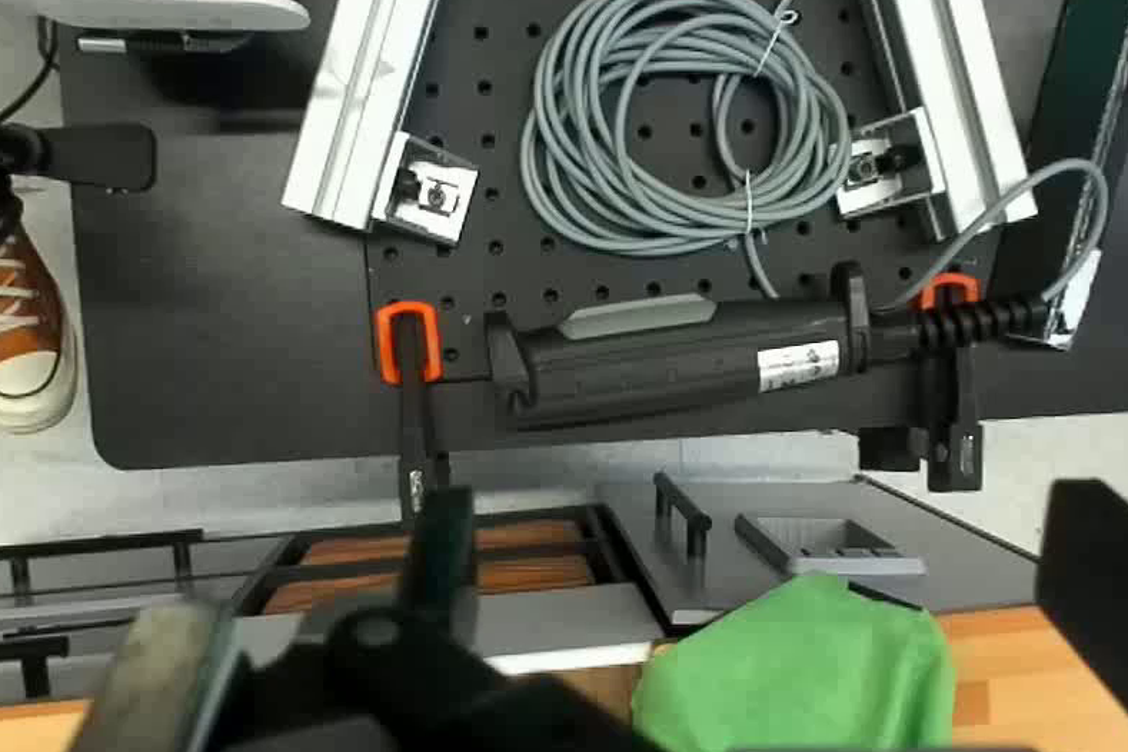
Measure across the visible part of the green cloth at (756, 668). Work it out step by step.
Actual span ≈ 19.7 cm
Endpoints: (644, 675), (948, 657)
Span in the image = sqrt((948 - 644)^2 + (675 - 657)^2) = 305 px
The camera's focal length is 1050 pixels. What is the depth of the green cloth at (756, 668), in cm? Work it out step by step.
Depth = focal length * actual span / span in the image = 1050 * 19.7 / 305 = 67.8 cm
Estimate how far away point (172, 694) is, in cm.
10.1
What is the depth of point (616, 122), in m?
0.549
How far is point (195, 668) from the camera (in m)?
0.104
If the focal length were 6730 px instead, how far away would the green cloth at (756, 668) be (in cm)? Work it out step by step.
Depth = focal length * actual span / span in the image = 6730 * 19.7 / 305 = 434.7 cm
